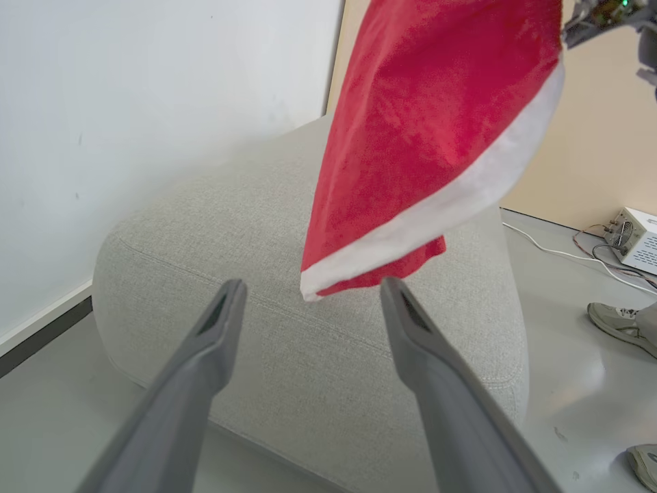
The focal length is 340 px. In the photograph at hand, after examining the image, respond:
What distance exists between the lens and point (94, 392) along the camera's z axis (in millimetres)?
534

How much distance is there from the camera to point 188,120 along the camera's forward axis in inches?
30.67

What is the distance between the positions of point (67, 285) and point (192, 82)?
1.683 ft

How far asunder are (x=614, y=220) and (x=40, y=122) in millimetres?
2150

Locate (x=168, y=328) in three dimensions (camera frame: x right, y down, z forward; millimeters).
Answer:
(-189, 97, 378)

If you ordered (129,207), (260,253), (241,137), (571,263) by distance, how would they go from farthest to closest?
(571,263) > (241,137) > (129,207) > (260,253)

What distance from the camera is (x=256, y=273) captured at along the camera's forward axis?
371mm

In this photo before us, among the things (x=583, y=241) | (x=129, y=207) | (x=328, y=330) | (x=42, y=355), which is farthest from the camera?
(x=583, y=241)

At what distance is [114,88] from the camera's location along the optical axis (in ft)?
1.891

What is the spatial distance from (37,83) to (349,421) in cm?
62.8

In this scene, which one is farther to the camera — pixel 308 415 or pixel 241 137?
pixel 241 137

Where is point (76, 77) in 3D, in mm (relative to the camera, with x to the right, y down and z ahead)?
(-406, -274, 509)

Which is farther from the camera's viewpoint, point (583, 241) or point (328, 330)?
point (583, 241)

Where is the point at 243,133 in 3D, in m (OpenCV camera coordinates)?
(-0.259, -0.343, 1.012)

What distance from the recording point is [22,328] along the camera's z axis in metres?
0.530

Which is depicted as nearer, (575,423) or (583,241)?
(575,423)

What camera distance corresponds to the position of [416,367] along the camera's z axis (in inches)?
3.06

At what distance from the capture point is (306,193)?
49.8 centimetres

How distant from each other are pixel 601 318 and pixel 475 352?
3.174 feet

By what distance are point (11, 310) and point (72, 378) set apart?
15.6 cm

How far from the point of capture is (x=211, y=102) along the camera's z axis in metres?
0.830

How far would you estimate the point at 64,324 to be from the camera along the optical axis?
0.614 m

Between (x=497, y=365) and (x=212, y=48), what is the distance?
0.853m
